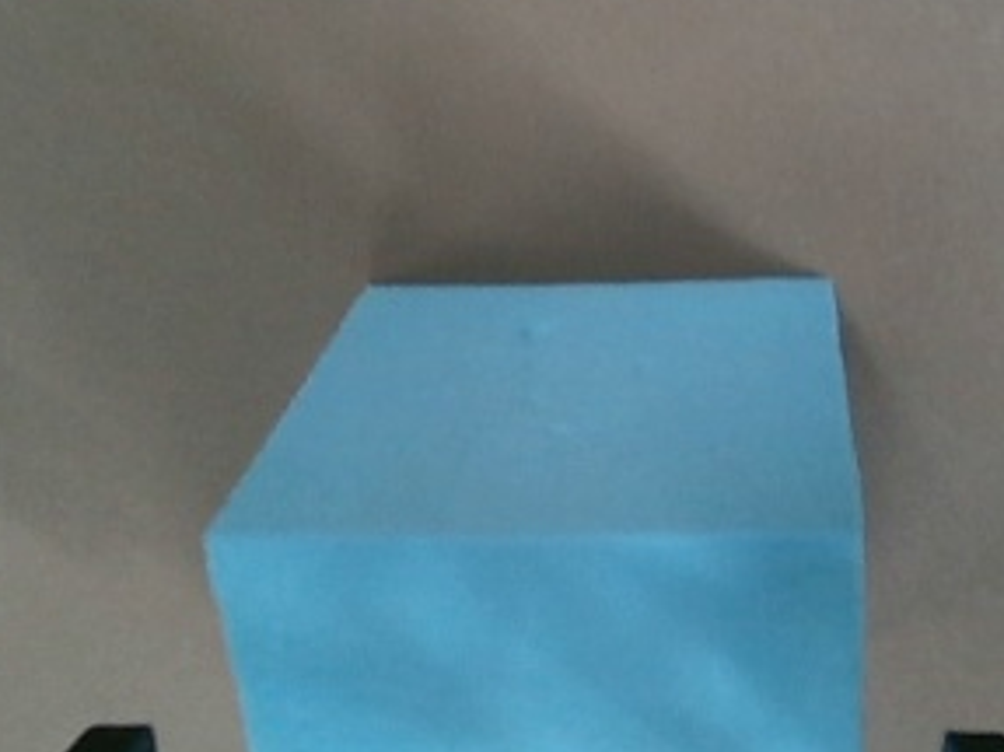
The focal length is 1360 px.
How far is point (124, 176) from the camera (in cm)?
17.4
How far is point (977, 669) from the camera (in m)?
0.193
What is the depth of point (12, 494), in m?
0.195
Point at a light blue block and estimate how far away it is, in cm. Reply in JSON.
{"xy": [540, 543], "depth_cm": 11.8}
